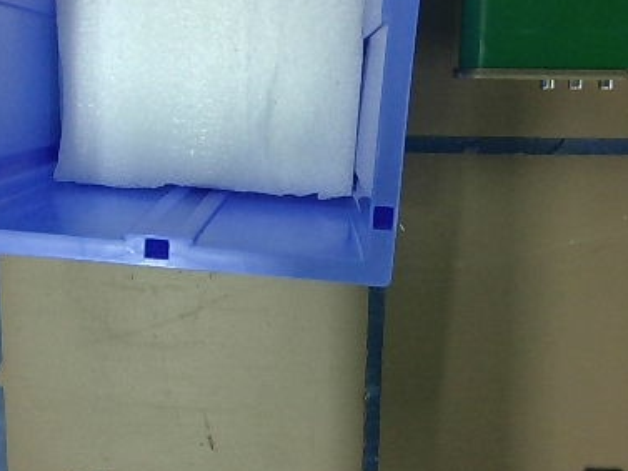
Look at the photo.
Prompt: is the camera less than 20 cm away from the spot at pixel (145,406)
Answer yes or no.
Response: No.

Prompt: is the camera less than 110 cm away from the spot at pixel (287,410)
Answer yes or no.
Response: Yes.

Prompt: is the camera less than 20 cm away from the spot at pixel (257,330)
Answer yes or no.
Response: No.

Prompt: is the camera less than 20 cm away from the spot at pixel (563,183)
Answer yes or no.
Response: No.

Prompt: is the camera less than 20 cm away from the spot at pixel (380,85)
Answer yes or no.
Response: No.

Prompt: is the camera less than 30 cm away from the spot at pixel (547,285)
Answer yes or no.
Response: No.

